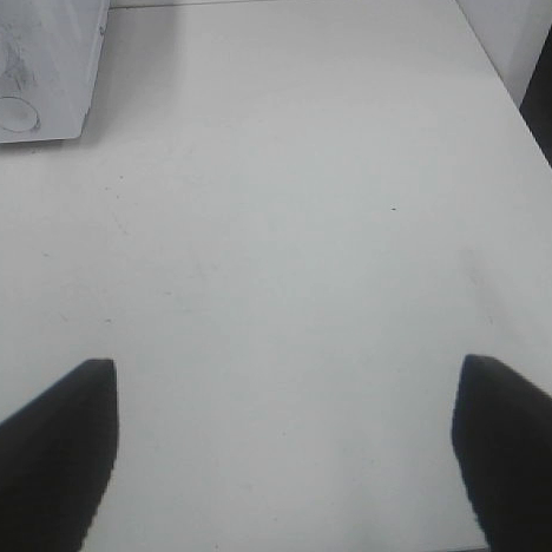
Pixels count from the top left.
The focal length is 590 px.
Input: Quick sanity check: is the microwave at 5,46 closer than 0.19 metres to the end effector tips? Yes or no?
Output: No
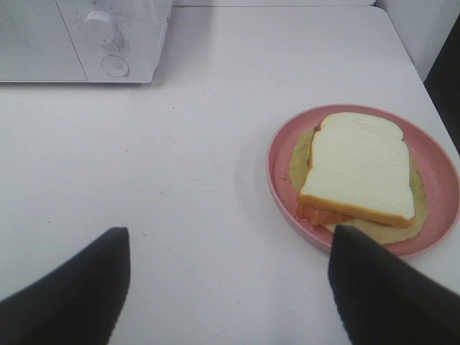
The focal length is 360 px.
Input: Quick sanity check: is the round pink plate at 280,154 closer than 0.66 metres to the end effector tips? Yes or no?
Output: Yes
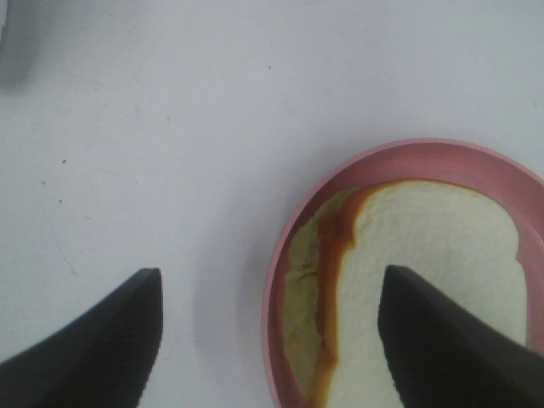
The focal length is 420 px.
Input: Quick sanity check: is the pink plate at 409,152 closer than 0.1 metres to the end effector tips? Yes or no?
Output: No
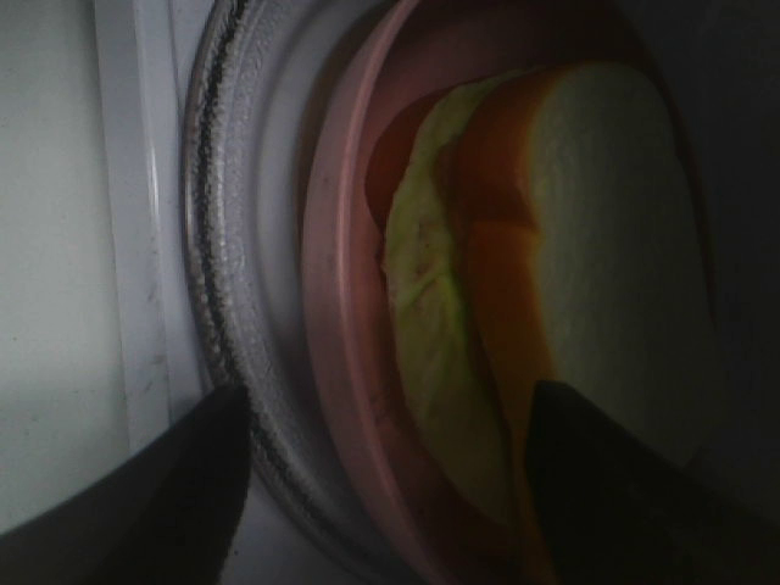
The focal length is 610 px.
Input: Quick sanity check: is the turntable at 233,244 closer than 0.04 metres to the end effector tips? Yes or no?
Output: No
